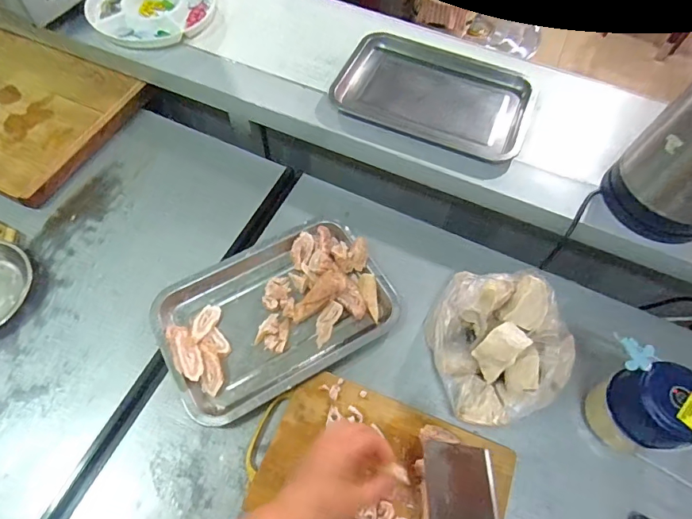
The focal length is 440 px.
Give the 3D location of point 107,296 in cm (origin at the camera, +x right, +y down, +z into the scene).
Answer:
(-33.5, 5.2, 62.2)

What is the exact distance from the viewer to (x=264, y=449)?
1.770 ft

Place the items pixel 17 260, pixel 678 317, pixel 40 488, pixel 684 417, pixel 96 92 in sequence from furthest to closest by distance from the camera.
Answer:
pixel 96 92 > pixel 678 317 > pixel 17 260 > pixel 40 488 > pixel 684 417

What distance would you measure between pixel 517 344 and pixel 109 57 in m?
0.834

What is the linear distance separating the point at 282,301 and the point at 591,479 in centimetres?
44.2

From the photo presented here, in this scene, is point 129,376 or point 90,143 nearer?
point 129,376

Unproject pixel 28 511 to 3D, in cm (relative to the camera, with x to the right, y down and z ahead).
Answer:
(-36.2, 28.8, 50.7)

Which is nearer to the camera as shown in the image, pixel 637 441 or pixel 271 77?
pixel 637 441

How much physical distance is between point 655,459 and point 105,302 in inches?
29.23

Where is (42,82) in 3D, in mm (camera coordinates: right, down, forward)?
(-537, -314, 784)

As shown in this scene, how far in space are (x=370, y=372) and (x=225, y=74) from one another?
0.549 meters

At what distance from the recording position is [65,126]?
72.8cm

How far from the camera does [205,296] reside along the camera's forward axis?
62.6 cm

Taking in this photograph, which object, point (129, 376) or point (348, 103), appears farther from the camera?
point (348, 103)

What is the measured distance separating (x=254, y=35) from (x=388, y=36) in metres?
0.249

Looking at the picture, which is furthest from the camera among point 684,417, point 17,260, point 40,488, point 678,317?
point 678,317

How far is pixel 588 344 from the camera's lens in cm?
63.8

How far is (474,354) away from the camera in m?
0.531

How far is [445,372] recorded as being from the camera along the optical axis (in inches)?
21.68

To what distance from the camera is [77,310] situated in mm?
612

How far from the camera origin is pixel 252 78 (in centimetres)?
75.0

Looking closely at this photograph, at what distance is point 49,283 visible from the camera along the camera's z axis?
628mm

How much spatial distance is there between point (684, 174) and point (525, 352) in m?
0.306
